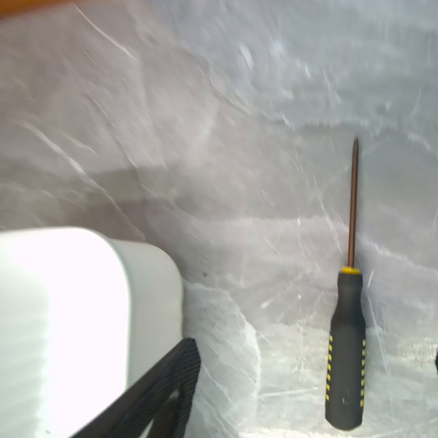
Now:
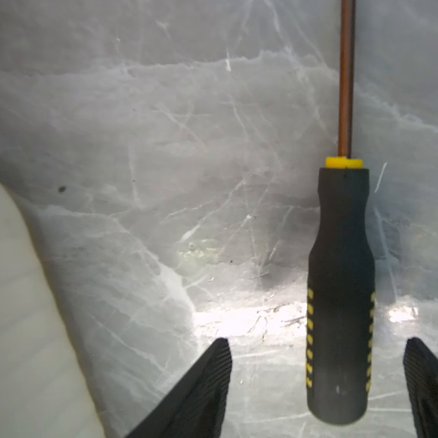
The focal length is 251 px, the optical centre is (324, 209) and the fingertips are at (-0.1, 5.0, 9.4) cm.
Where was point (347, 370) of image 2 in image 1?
[349, 388]
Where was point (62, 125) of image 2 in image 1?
[215, 243]
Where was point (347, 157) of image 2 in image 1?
[351, 266]
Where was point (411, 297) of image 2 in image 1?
[391, 354]
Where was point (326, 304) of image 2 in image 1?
[339, 343]
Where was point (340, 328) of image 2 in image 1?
[346, 359]
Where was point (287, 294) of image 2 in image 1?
[316, 348]
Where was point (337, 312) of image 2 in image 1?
[345, 349]
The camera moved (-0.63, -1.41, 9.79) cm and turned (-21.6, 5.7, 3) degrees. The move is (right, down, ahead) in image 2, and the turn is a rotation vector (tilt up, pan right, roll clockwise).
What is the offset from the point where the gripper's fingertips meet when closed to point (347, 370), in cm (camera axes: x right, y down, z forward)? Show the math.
In image 1: (349, 388)
Lens distortion: small, but non-square pixels can throw off triangulation
Depth by eye ≈ 9.0 cm
Right of the camera ≈ 0.8 cm
Down from the camera ≈ 5.4 cm
From the fingertips = (right, down, depth) − fingertips = (0.8, 5.4, 9.0) − (-0.1, 5.0, 9.4) = (0.9, 0.4, -0.4) cm
Between the fingers? yes
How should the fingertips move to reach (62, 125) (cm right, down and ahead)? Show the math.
In image 1: (215, 243)
Lens distortion: small
Corrected for the turn = (215, 243) rotated by (21.6, -5.7, -3) degrees = (181, 153)
Parallax in x = 181 − 62 = 119 px
Pixels from centre = 181 − 324 = -143 px
Depth = (focal length × move right − pixels from centre × move ahead) ÷ parallax = (251 × (-0.63) − (-143) × 9.79) ÷ 119 = (-158.13 − (-1399.97)) ÷ 119 = 1241.84 ÷ 119 = 10.4 cm
Right of the camera ≈ -10.9 cm
Down from the camera ≈ -3.3 cm
From the fingertips = (right, down, depth) − fingertips = (-10.9, -3.3, 10.4) − (-0.1, 5.0, 9.4) = (-10.8, -8.3, 1.0) cm
Between the fingers? no
